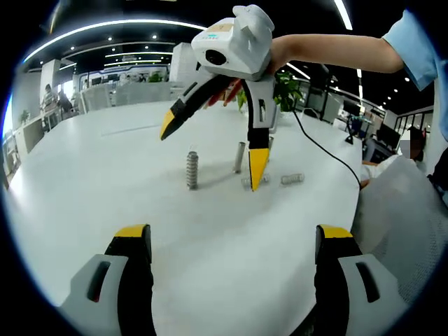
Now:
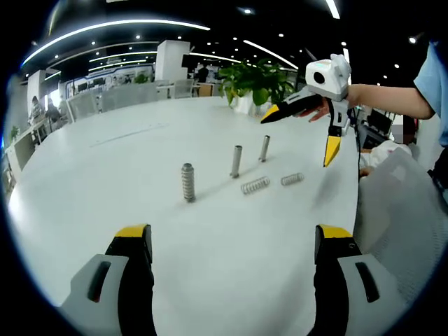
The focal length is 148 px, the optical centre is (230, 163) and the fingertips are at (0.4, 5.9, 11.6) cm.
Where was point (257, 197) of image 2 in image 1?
[258, 192]
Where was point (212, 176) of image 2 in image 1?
[215, 168]
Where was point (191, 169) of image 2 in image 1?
[196, 157]
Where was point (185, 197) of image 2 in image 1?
[187, 184]
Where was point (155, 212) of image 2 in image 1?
[157, 201]
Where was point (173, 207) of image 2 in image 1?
[175, 195]
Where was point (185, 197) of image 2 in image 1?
[188, 184]
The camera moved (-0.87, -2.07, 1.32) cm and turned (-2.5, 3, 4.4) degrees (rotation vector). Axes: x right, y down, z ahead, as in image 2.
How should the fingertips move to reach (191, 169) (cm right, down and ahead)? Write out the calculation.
In image 1: (196, 157)
Lens distortion: small
Corrected for the turn = (196, 157) rotated by (2.5, -3, -4.4) degrees = (187, 153)
Shift in y = 153 - 169 = -16 px
Pixels from centre = 153 - 163 = -10 px
Depth = (focal length × move down - pixels from centre × move ahead) / shift = (148 × (-2.07) - (-10) × 1.32) / (-16) = (-306.36 - (-13.2)) / (-16) = -293.16 / (-16) = 18.3 cm
Right of the camera = (x - centre x) × depth / focal length = (191 - 230) × 18.3 / 148 = -4.8 cm
Down from the camera = (y - centre y) × depth / focal length = (169 - 163) × 18.3 / 148 = 0.7 cm
From the fingertips = (right, down, depth) - fingertips = (-4.8, 0.7, 18.3) - (0.4, 5.9, 11.6) = (-5.2, -5.2, 6.7) cm
Would the fingertips close on that exact spot? no
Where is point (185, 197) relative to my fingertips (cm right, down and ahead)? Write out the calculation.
In image 1: (187, 184)
Lens distortion: small
Corrected for the turn = (187, 184) rotated by (2.5, -3, -4.4) degrees = (180, 181)
Shift in y = 181 - 197 = -16 px
Pixels from centre = 181 - 163 = 18 px
Depth = (focal length × move down - pixels from centre × move ahead) / shift = (148 × (-2.07) - 18 × 1.32) / (-16) = (-306.36 - 23.76) / (-16) = -330.12 / (-16) = 20.6 cm
Right of the camera ≈ -6.6 cm
Down from the camera ≈ 5.0 cm
From the fingertips = (right, down, depth) - fingertips = (-6.6, 5.0, 20.6) - (0.4, 5.9, 11.6) = (-7.0, -0.9, 9.0) cm
Would the fingertips close on that exact spot? no
